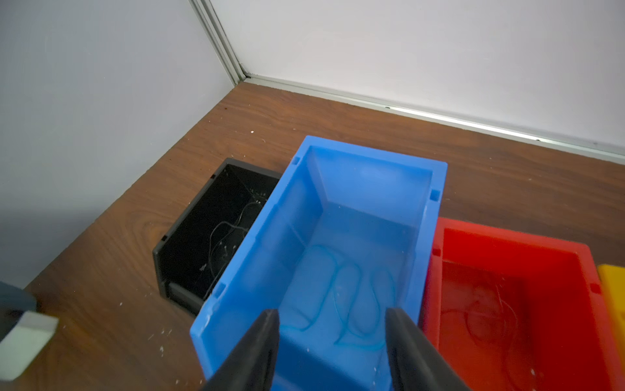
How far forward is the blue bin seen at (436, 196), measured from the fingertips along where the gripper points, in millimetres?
119 millimetres forward.

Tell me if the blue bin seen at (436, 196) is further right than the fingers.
Yep.

